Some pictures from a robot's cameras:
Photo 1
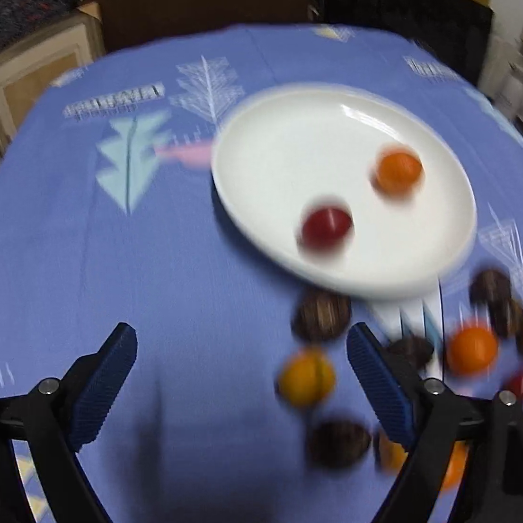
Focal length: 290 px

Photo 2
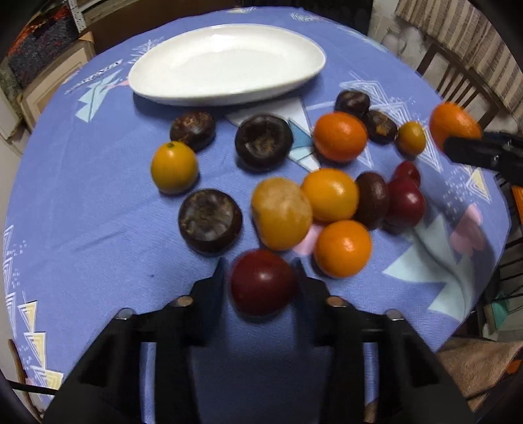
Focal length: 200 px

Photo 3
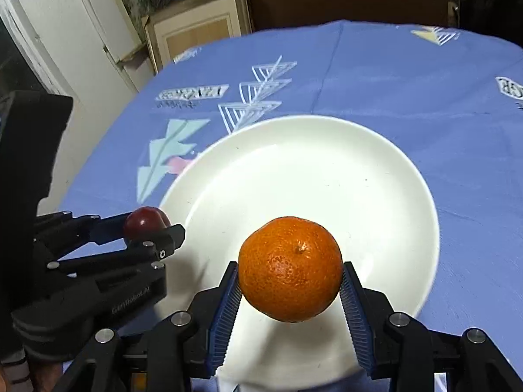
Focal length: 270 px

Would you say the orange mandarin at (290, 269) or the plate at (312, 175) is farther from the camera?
plate
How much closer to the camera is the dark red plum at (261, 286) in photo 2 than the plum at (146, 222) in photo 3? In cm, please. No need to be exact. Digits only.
7
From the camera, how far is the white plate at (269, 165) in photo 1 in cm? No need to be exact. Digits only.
27
